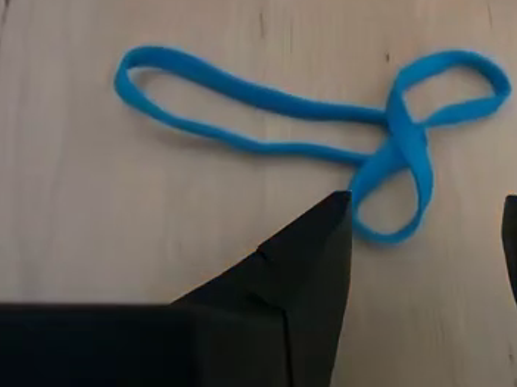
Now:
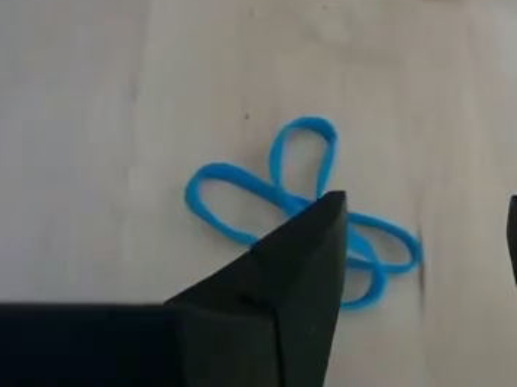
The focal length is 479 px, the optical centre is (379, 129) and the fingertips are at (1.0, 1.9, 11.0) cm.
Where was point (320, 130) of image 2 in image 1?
[476, 66]
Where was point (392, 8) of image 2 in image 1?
out of view
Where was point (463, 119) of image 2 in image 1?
out of view
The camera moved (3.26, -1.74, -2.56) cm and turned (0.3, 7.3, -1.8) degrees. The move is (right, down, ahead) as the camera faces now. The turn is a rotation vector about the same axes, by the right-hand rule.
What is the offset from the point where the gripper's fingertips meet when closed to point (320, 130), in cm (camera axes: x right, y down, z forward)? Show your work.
Same point in image 1: (476, 66)
Lens distortion: small
Corrected for the turn = (476, 66) rotated by (-0.3, -7.3, 1.8) degrees = (416, 72)
Parallax in x = 416 − 320 = 96 px
Pixels from centre = 416 − 379 = 37 px
Depth = (focal length × move right − pixels from centre × move ahead) / parallax = (479 × 3.26 − 37 × (-2.56)) / 96 = (1561.54 − (-94.72)) / 96 = 1656.26 / 96 = 17.3 cm
Right of the camera = (x − centre x) × depth / focal length = (320 − 379) × 17.3 / 479 = -2.1 cm
Down from the camera = (y − centre y) × depth / focal length = (130 − 129) × 17.3 / 479 = 0.0 cm
From the fingertips = (right, down, depth) − fingertips = (-2.1, 0.0, 17.3) − (1.0, 1.9, 11.0) = (-3.1, -1.9, 6.3) cm
Between the fingers? no
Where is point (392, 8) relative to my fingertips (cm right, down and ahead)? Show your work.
Same point in image 1: out of view, so can't triangulate
Estimated depth ≈ 21.9 cm
Right of the camera = (x − centre x) × depth / focal length = (392 − 379) × 21.9 / 479 = 0.6 cm
Down from the camera = (y − centre y) × depth / focal length = (8 − 129) × 21.9 / 479 = -5.5 cm
From the fingertips = (right, down, depth) − fingertips = (0.6, -5.5, 21.9) − (1.0, 1.9, 11.0) = (-0.4, -7.4, 10.9) cm
Between the fingers? no
